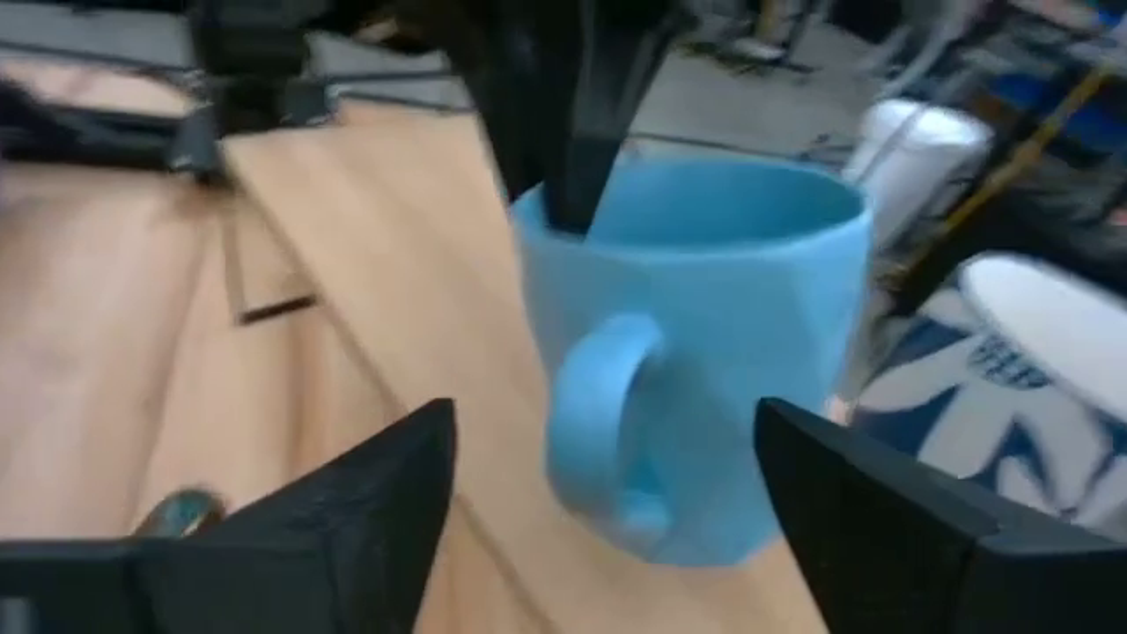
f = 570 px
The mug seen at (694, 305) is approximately 7.0 centimeters in width.
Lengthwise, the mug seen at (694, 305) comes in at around 11.8 centimeters.
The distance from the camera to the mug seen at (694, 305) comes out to 11.5 centimeters.
